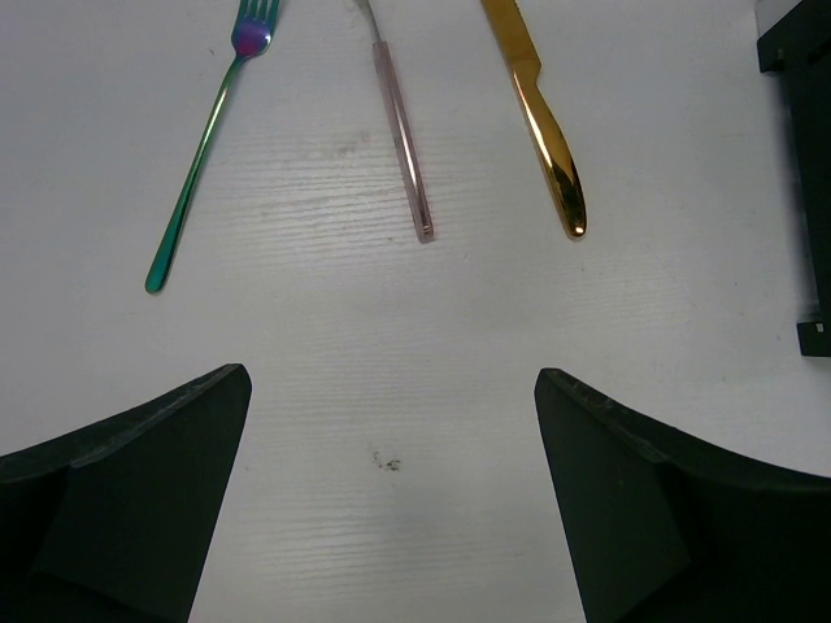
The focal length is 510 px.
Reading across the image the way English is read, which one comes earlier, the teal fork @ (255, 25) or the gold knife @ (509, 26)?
The teal fork
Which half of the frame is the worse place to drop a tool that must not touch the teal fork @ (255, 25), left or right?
Left
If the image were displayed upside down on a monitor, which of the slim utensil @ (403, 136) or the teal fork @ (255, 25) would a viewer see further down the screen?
The teal fork
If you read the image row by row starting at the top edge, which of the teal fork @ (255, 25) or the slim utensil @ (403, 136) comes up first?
The teal fork
